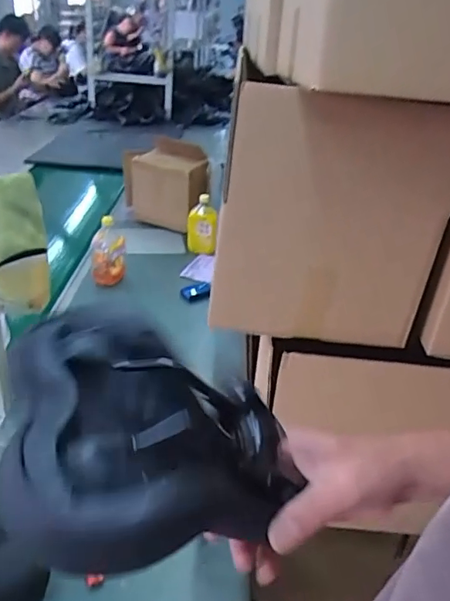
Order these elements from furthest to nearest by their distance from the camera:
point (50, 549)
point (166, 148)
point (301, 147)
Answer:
point (166, 148) → point (301, 147) → point (50, 549)

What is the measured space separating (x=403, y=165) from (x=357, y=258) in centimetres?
13.0

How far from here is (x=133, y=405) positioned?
1.066 feet

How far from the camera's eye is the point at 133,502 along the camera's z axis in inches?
8.77

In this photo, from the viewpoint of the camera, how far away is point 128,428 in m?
0.313

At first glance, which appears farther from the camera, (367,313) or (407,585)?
(367,313)

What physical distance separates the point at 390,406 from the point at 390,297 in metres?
0.160

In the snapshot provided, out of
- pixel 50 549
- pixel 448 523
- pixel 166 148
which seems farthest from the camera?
pixel 166 148

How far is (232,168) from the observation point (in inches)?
24.57

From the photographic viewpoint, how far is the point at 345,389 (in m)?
0.747

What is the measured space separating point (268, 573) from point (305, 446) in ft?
0.316

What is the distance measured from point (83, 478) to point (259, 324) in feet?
1.745

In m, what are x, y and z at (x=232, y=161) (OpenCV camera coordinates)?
(0.010, -0.173, 0.621)

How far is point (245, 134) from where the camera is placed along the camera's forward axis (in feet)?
1.981

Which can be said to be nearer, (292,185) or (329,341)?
(292,185)

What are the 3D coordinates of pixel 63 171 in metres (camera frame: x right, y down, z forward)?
(-0.869, -0.697, 2.673)

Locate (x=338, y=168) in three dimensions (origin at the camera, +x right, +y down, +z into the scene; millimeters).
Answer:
(141, -164, 622)

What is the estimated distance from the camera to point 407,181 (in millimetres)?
629

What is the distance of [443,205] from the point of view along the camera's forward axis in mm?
644

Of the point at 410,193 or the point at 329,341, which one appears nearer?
the point at 410,193

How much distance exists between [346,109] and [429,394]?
1.357 feet

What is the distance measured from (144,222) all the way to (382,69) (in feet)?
5.123

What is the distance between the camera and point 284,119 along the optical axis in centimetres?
59.5
